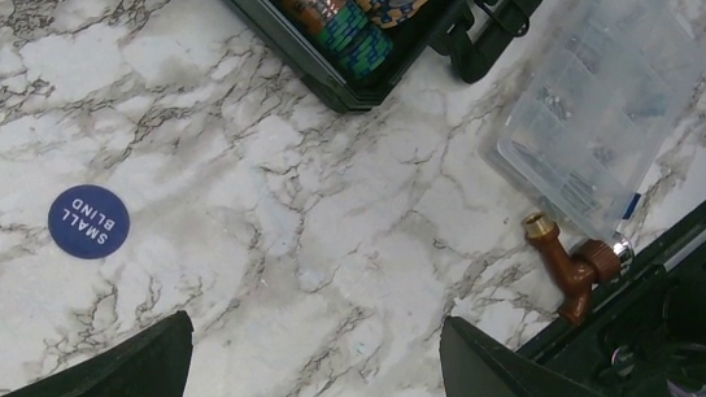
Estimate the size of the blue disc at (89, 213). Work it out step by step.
Actual size ≈ 4.7 cm
Endpoints: (89, 186), (89, 258)
Size in pixels = 258 - 186 = 72 px
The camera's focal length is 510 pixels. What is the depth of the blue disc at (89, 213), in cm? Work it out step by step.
Distance = focal length × actual size / size in pixels = 510 × 4.7 / 72 = 33.3 cm
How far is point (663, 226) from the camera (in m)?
0.51
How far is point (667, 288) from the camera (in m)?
0.50
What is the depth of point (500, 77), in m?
0.43
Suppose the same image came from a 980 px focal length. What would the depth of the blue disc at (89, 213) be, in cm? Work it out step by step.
Distance = focal length × actual size / size in pixels = 980 × 4.7 / 72 = 64.0 cm
